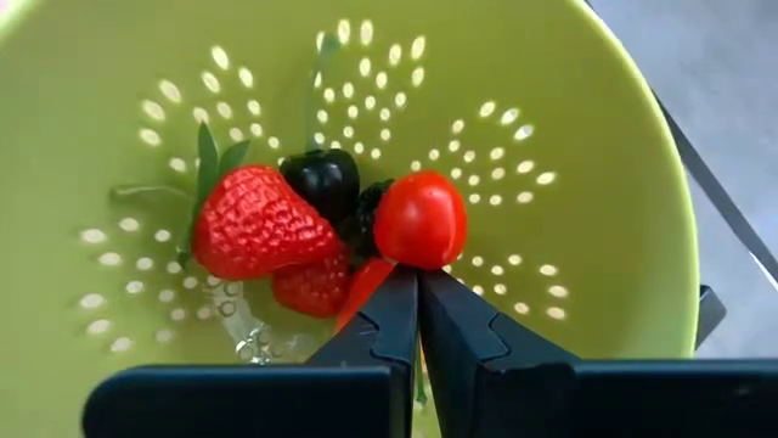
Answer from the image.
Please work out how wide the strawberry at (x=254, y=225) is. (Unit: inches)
I'd put it at 1.2 in.
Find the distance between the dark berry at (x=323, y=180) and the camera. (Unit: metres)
Depth: 0.117 m.
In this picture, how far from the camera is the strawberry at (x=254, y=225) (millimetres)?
Around 99 mm.
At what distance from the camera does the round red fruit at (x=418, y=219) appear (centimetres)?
It's 10.0 cm away.
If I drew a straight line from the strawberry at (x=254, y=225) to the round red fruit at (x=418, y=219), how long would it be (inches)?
About 1.6 in, straight-line.
